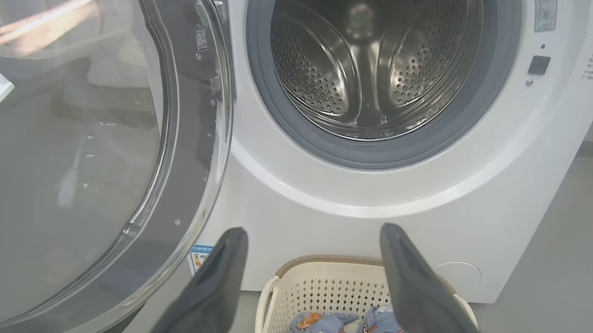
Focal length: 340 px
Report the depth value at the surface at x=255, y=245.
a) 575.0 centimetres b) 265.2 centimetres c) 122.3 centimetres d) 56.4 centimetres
d)
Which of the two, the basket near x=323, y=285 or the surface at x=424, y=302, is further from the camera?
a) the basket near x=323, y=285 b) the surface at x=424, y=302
a)
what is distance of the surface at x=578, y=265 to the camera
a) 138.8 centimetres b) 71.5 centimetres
b)
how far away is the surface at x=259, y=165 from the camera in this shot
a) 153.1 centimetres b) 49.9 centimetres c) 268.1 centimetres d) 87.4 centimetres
b)
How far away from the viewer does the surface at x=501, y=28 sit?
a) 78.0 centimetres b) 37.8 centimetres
b)
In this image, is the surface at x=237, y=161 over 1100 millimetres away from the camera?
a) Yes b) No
b)
